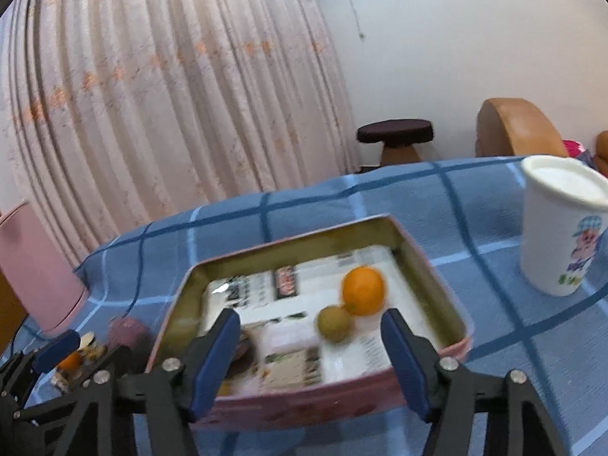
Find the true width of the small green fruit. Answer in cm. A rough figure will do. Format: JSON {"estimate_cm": 3}
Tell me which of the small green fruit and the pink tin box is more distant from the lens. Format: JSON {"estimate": "small green fruit"}
